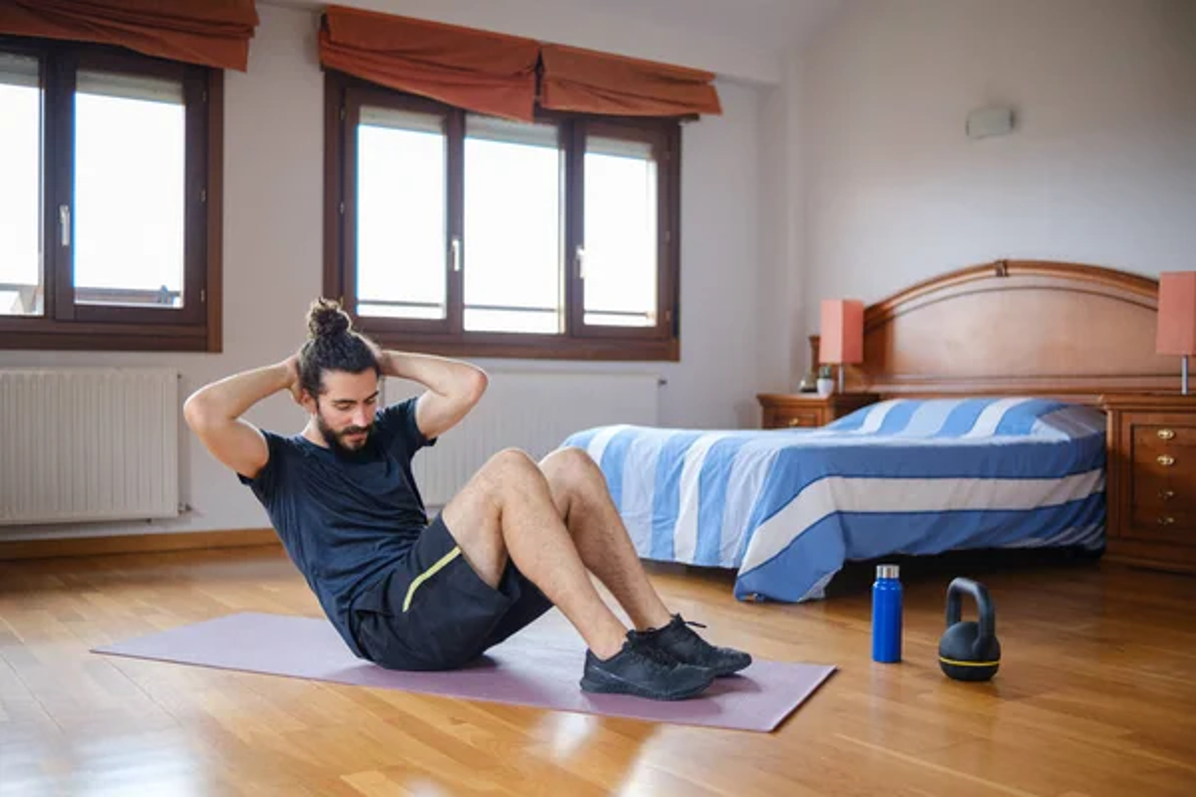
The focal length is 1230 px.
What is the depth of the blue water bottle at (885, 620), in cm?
284.6
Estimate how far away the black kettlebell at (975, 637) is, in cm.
262.5
